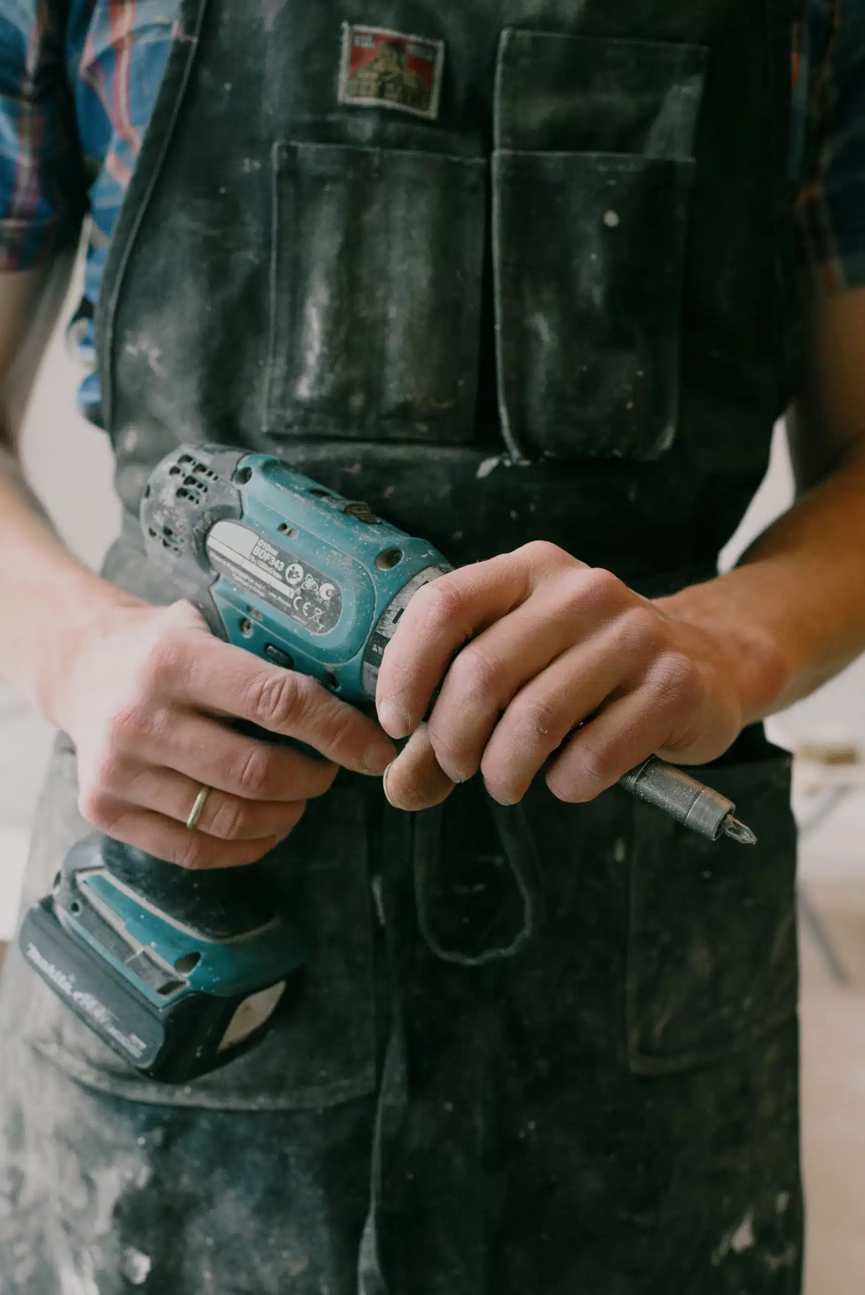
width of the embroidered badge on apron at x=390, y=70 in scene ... 4.2 centimeters.
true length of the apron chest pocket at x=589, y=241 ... 17.4 centimeters.
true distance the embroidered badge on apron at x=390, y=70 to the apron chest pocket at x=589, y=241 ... 10.6 centimeters.
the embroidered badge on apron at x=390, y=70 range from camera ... 64.8 centimeters.
